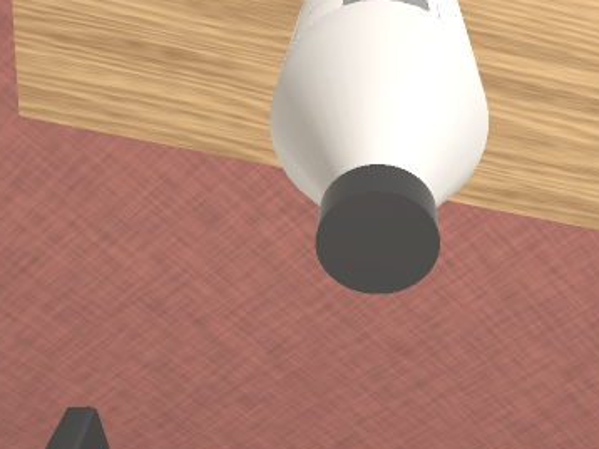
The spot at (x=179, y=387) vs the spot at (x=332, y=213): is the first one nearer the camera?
No.
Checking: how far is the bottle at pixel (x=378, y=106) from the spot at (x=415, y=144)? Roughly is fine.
Somewhere around 14 mm.
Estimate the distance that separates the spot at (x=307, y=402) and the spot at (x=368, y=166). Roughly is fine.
approx 361 mm
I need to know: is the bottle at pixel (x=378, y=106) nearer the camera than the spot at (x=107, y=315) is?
Yes.
